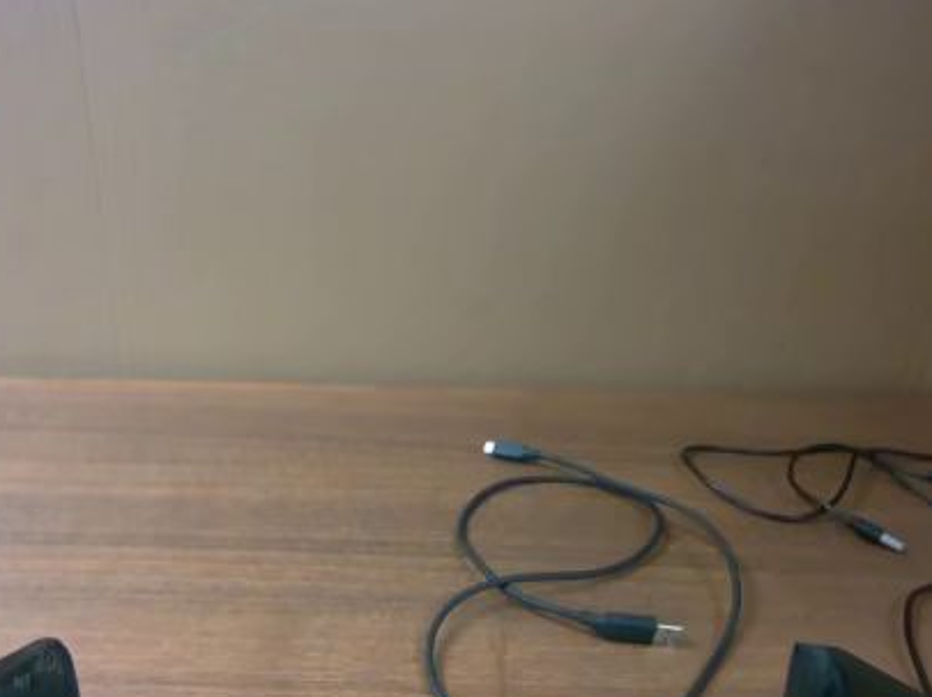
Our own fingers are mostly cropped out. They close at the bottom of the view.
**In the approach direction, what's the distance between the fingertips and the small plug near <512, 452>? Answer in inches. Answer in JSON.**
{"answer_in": 15.6}

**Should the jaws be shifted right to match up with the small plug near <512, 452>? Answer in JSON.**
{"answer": true}

